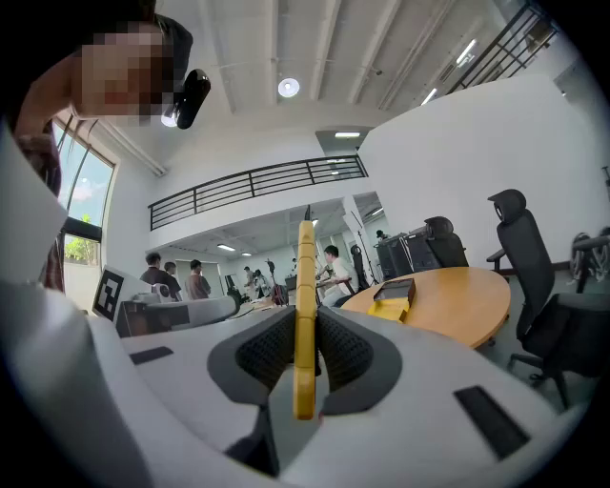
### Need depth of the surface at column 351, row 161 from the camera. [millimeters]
Approximately 3928 mm.

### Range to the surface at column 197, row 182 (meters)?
Approximately 3.276 m.

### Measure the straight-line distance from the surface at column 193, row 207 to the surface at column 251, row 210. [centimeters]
Approximately 166.3 cm.

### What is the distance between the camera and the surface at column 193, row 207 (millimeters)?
Approximately 3166 mm.

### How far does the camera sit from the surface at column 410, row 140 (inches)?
Approximately 81.8 in.

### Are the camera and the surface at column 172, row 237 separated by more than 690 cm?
No.

